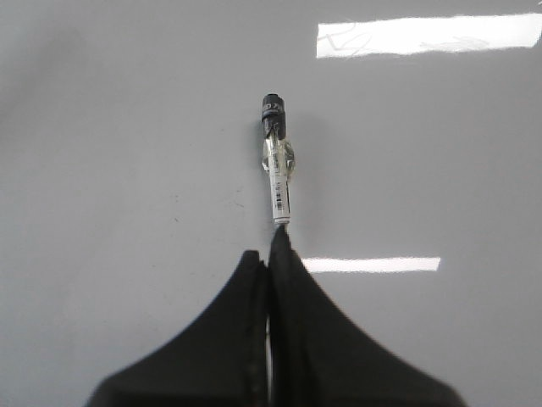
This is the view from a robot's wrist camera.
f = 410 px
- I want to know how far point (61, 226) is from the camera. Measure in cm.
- 37.0cm
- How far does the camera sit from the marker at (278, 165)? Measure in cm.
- 35.8cm
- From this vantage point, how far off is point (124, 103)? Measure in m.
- 0.399m
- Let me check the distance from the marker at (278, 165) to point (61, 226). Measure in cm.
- 19.9cm
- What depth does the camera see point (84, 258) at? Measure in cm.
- 36.3cm
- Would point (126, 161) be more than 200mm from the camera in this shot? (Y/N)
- Y
